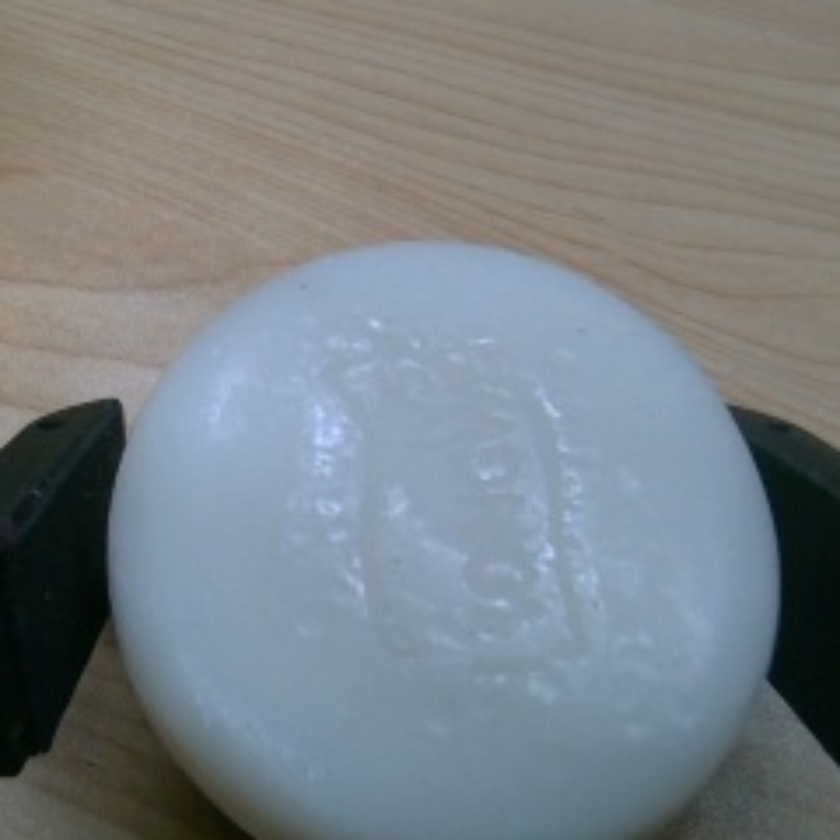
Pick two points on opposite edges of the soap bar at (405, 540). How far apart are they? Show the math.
Actual size ≈ 5.7 cm
Edge pixels: (110, 540), (775, 540)
Size in pixels = 775 - 110 = 665 px
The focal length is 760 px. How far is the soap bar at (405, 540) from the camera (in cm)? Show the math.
Distance from the camera = focal length · actual size / size in pixels = 760 · 5.7 / 665 = 6.5 cm
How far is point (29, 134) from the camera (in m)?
0.14
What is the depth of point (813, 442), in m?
0.08
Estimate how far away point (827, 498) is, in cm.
6.9
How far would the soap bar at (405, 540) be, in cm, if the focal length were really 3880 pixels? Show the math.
Distance from the camera = focal length · actual size / size in pixels = 3880 · 5.7 / 665 = 33.3 cm
